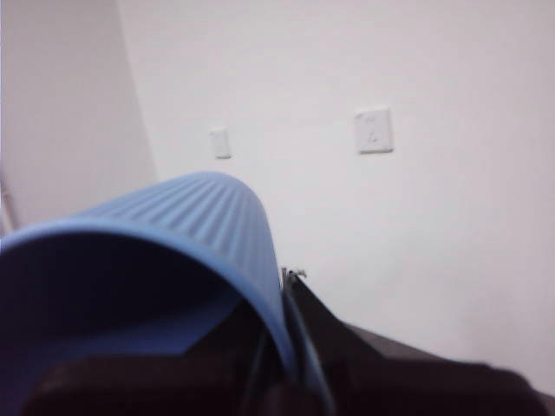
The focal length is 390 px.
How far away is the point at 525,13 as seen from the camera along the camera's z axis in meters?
0.58

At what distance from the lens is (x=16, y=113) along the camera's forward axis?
3.626ft

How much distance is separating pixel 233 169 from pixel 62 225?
1.08 meters

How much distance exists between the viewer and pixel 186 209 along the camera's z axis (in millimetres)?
98

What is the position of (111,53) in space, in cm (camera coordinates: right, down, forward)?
(-52.7, -46.8, 119.8)

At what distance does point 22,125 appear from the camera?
1.12m

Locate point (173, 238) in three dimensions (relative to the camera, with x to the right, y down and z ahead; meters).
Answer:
(-0.023, 0.007, 0.080)

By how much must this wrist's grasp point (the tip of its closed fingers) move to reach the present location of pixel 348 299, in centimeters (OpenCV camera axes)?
(16.4, 21.4, 87.5)

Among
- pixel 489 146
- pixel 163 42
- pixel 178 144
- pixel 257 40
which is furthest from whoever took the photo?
pixel 178 144

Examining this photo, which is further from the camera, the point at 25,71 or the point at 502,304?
the point at 25,71

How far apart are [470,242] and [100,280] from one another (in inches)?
29.17

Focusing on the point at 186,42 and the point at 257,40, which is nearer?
the point at 257,40

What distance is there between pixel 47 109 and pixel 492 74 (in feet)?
3.75

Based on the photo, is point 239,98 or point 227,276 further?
point 239,98

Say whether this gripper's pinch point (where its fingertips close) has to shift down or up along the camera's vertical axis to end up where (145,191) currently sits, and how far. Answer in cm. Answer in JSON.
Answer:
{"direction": "up", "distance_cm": 3.0}

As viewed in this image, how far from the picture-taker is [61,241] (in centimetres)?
11.8

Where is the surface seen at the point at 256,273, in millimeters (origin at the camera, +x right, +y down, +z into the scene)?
(-7, 16, 91)

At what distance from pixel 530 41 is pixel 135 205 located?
0.69m

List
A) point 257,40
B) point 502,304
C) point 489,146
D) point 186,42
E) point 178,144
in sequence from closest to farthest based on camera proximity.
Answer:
1. point 489,146
2. point 502,304
3. point 257,40
4. point 186,42
5. point 178,144

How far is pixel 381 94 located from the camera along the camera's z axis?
30.84 inches

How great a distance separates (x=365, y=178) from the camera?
0.86 m

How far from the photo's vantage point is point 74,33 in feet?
3.72

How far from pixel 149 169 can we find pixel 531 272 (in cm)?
113.6

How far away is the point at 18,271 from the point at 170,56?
4.044ft

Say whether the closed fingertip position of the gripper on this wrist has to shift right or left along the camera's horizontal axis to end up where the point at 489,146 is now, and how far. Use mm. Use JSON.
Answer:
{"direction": "right", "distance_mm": 353}

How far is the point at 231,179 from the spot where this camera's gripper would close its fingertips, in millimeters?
46

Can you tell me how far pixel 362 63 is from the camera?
792 mm
